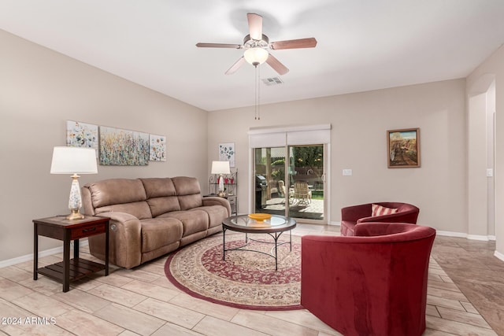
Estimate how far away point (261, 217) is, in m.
3.215
